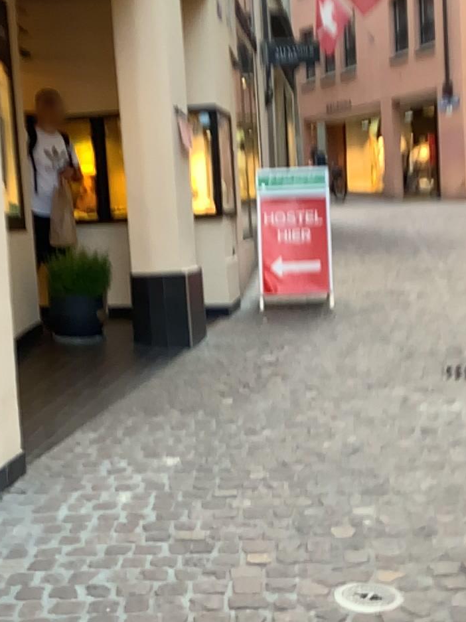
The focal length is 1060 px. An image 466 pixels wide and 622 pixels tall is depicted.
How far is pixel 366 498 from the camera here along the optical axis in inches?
155

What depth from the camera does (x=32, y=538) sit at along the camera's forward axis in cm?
367

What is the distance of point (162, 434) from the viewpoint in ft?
16.0

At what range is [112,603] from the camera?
3.11 metres

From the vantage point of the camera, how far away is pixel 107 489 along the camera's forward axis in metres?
4.18

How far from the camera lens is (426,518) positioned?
12.2 feet
